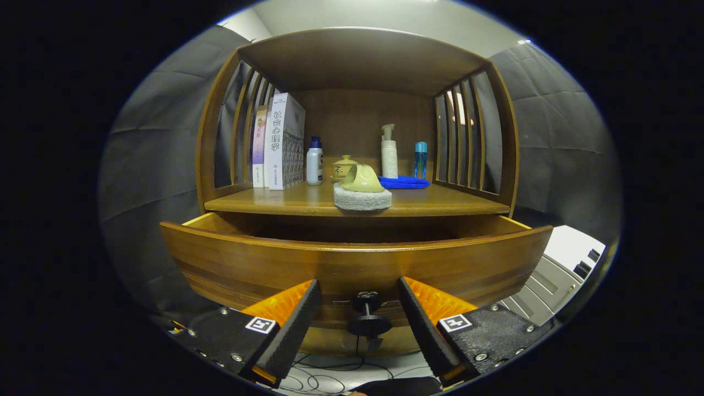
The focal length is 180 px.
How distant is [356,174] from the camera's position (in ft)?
0.78

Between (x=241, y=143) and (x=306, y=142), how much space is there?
238mm

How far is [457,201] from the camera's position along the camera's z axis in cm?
28.9

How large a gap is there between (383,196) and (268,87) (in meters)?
0.50

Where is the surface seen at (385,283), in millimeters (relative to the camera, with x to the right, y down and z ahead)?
(25, 80, 146)

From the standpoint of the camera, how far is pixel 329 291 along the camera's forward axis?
0.15 m

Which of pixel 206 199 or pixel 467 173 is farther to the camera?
pixel 467 173

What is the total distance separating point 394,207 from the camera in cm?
24.5

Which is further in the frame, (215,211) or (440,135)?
(440,135)

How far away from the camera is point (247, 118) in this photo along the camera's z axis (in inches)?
12.55

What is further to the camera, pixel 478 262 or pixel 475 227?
pixel 475 227

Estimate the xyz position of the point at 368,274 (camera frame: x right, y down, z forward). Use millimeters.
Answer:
(10, 68, 143)

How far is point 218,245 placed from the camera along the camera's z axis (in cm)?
13.8

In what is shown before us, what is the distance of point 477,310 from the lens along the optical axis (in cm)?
6.5

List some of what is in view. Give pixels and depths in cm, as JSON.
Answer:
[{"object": "small lidded cup", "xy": [344, 166], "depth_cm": 43.6}, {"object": "folded blue cloth", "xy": [405, 182], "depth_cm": 41.3}, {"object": "countertop", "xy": [286, 204], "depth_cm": 24.8}, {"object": "slim blue bottle", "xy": [420, 160], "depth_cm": 47.1}, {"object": "drawer", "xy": [352, 264], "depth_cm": 14.0}, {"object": "wooden cabinet", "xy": [357, 71], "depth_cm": 35.8}]

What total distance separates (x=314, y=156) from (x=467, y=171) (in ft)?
1.25

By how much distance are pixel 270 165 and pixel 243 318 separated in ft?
1.14

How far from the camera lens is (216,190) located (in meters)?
0.26
